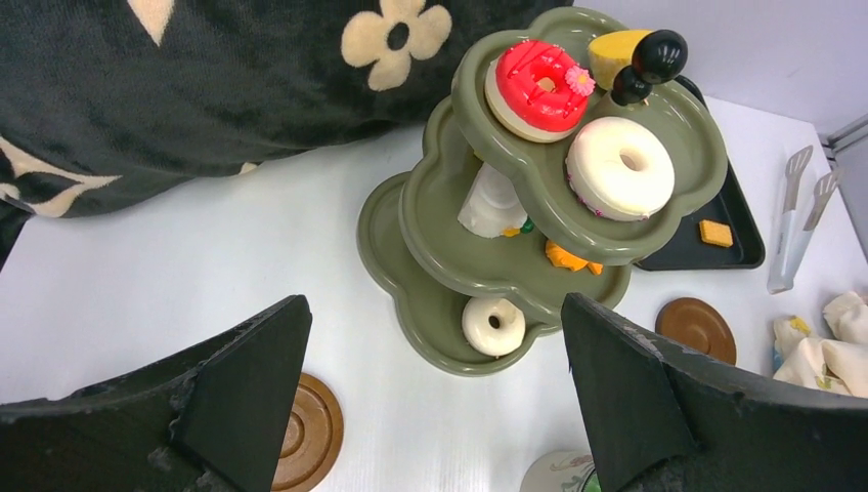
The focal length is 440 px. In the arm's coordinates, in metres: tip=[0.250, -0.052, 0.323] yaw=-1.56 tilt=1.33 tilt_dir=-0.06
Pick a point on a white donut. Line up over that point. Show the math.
White donut: pixel (619, 163)
Going straight down, the gripper lands at: (356, 402)
Offset right in the picture ≈ 0.122 m
Offset up in the picture ≈ 0.108 m
Picture right, in the arm's axes = (cos(yaw), sin(yaw)) = (cos(-1.56), sin(-1.56)) = (0.011, -1.000)
Picture up, in the arm's axes = (-sin(yaw), cos(yaw)) = (1.000, 0.011)
Move = offset right · picture right + offset up · picture up = 0.122 · (0.011, -1.000) + 0.108 · (1.000, 0.011) = (0.109, -0.121) m
New position = tip + move = (0.250, -0.052) + (0.109, -0.121) = (0.359, -0.173) m
Distance to move = √(0.109² + (-0.121)²) = 0.163 m
Lined up before moving (within 0.02 m)? 0.163 ≥ 0.02, so no
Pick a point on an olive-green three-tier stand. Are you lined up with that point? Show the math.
Olive-green three-tier stand: pixel (438, 265)
Going straight down, the gripper lands at: (356, 402)
Offset right in the picture ≈ 0.045 m
Offset up in the picture ≈ 0.088 m
Picture right, in the arm's axes = (cos(yaw), sin(yaw)) = (cos(-1.56), sin(-1.56)) = (0.011, -1.000)
Picture up, in the arm's axes = (-sin(yaw), cos(yaw)) = (1.000, 0.011)
Move = offset right · picture right + offset up · picture up = 0.045 · (0.011, -1.000) + 0.088 · (1.000, 0.011) = (0.088, -0.044) m
New position = tip + move = (0.250, -0.052) + (0.088, -0.044) = (0.338, -0.096) m
Distance to move = √(0.088² + (-0.044)²) = 0.098 m
Lined up (within 0.02 m)? 0.098 ≥ 0.02, so no
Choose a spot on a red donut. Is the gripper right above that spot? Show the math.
Red donut: pixel (544, 99)
Going straight down, the gripper lands at: (356, 402)
Offset right in the picture ≈ 0.078 m
Offset up in the picture ≈ 0.146 m
Picture right, in the arm's axes = (cos(yaw), sin(yaw)) = (cos(-1.56), sin(-1.56)) = (0.011, -1.000)
Picture up, in the arm's axes = (-sin(yaw), cos(yaw)) = (1.000, 0.011)
Move = offset right · picture right + offset up · picture up = 0.078 · (0.011, -1.000) + 0.146 · (1.000, 0.011) = (0.147, -0.076) m
New position = tip + move = (0.250, -0.052) + (0.147, -0.076) = (0.397, -0.128) m
Distance to move = √(0.147² + (-0.076)²) = 0.165 m
Lined up (within 0.02 m)? 0.165 ≥ 0.02, so no
